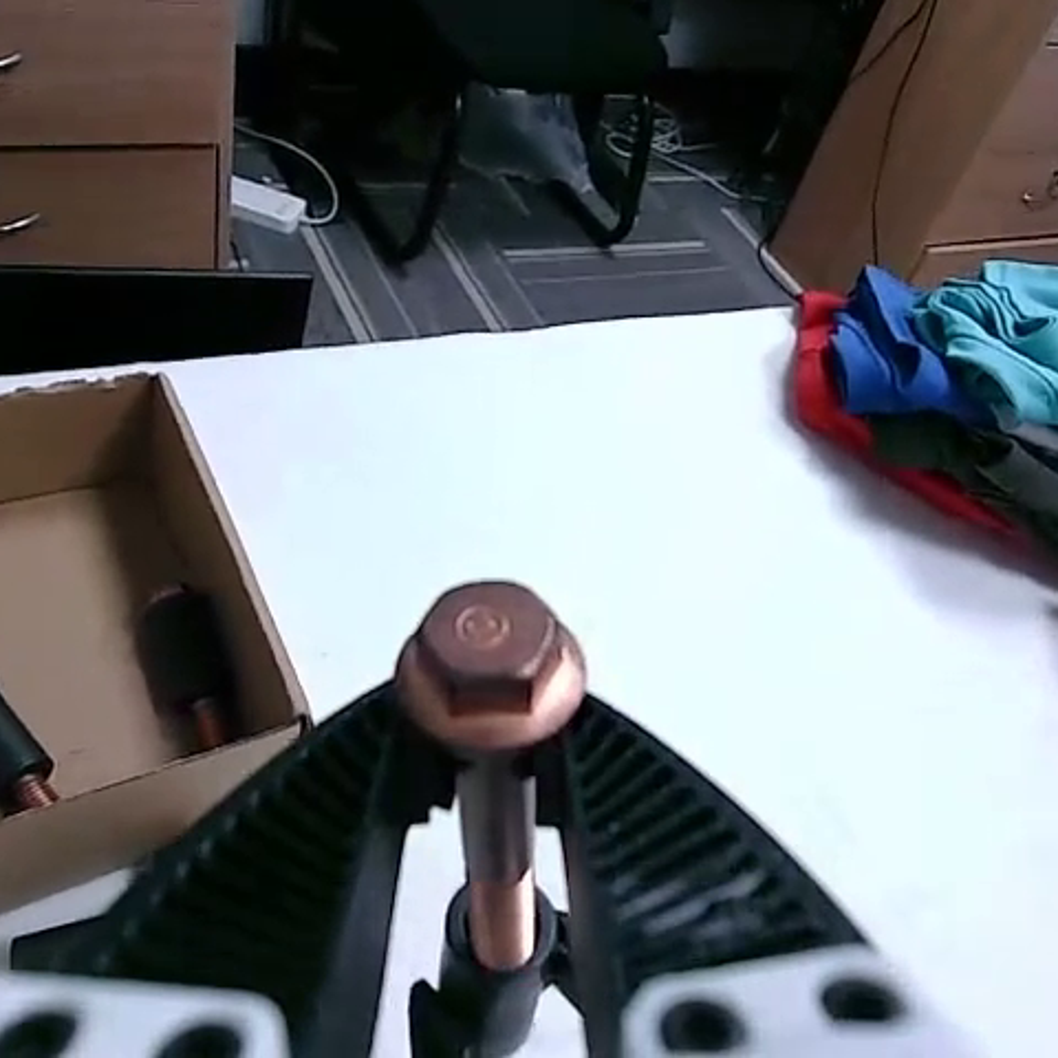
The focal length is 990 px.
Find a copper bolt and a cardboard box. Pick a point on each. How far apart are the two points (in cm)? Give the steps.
Copper bolt: pixel (492, 677), depth ≈ 11.3 cm
Cardboard box: pixel (7, 530), depth ≈ 35.1 cm
Gap across the image ≈ 18.1 cm
Depth gap = 35.1 - 11.3 = 23.8 cm
Total distance = sqrt(gap across the image^2 + depth gap^2) = sqrt(18.1^2 + 23.8^2) = 29.9 cm
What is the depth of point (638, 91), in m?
1.687
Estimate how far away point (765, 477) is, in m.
0.473
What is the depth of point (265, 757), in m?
0.281
